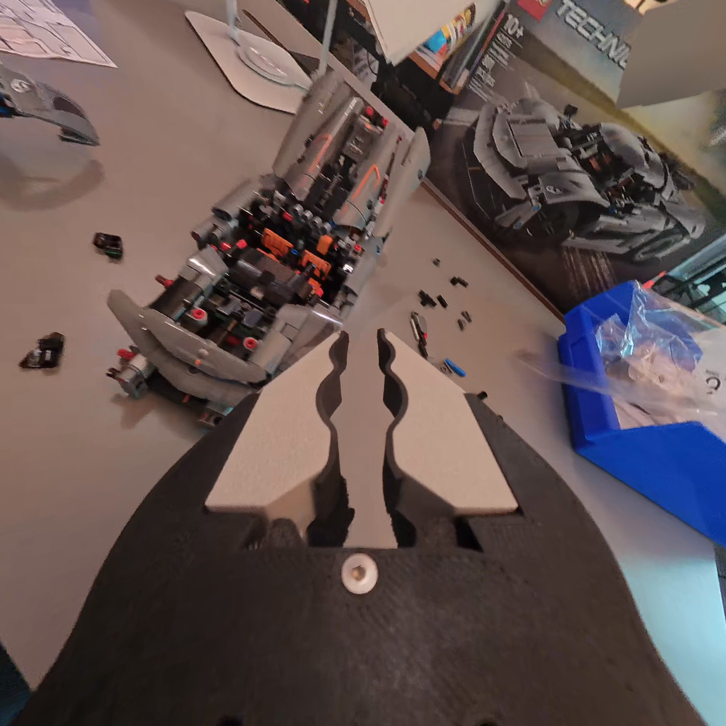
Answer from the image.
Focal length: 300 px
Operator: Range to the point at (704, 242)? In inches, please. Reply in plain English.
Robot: The point at (704, 242) sits 14.2 inches from the camera.
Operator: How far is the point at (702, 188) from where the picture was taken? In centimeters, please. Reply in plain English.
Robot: The depth of the point at (702, 188) is 34.5 centimeters.
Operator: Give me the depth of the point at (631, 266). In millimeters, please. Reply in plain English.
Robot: The point at (631, 266) sits 410 millimeters from the camera.
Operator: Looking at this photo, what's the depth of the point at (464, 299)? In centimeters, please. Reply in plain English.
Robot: The range from the camera to the point at (464, 299) is 37.9 centimeters.
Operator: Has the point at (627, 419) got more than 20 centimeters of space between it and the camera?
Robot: Yep.
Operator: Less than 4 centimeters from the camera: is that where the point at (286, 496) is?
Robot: Nope.
